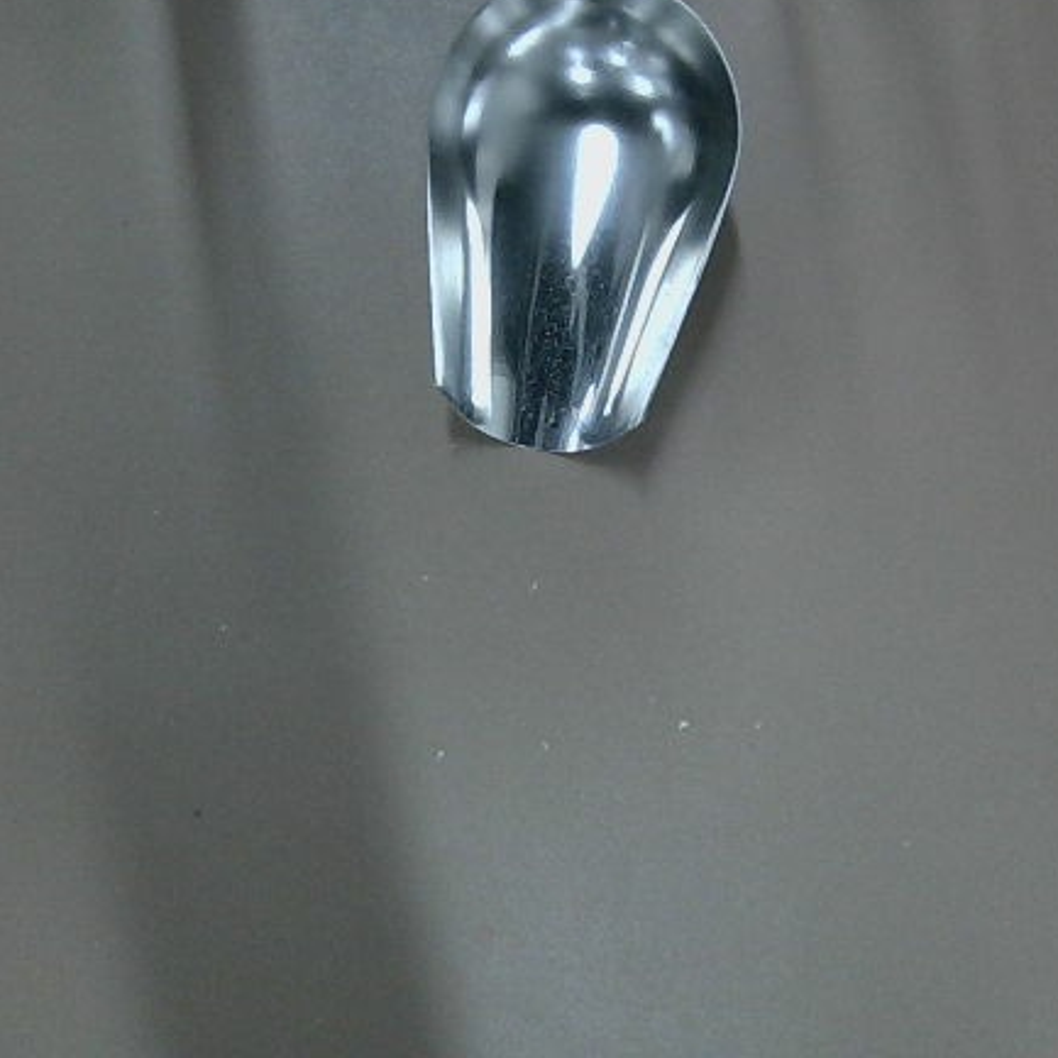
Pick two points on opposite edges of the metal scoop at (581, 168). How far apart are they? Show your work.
Actual span ≈ 9.5 cm
Edges: (431, 168), (734, 168)
Apparent span = 734 - 431 = 303 px
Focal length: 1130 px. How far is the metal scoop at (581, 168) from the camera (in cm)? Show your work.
Depth = focal length * actual span / apparent span = 1130 * 9.5 / 303 = 35.4 cm
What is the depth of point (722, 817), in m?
0.38
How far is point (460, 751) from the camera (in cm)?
37.2
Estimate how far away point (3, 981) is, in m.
0.36
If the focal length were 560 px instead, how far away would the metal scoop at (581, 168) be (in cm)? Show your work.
Depth = focal length * actual span / apparent span = 560 * 9.5 / 303 = 17.6 cm
